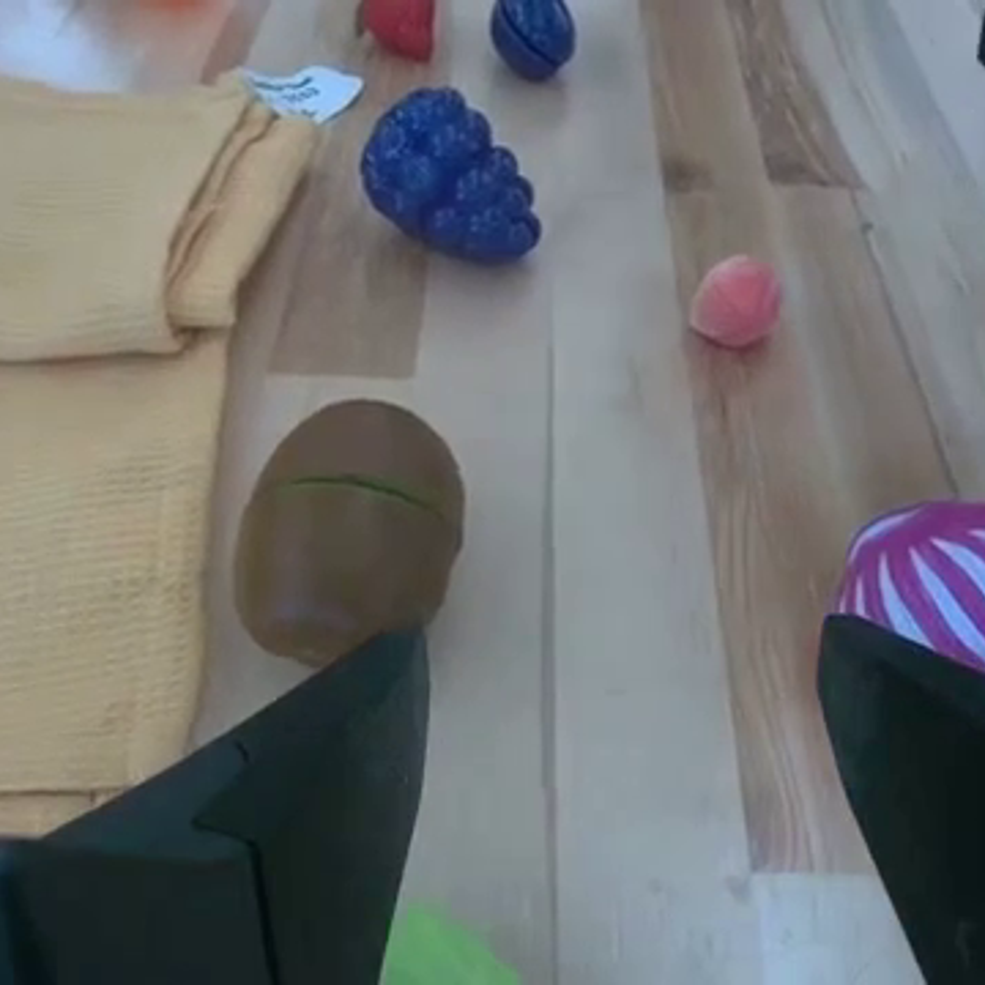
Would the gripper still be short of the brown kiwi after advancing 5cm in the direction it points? Yes.
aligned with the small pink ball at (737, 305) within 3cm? No.
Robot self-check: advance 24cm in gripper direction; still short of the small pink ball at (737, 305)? No.
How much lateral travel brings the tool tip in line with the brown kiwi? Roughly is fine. Taken left-right from the claw, the brown kiwi is located 5cm left.
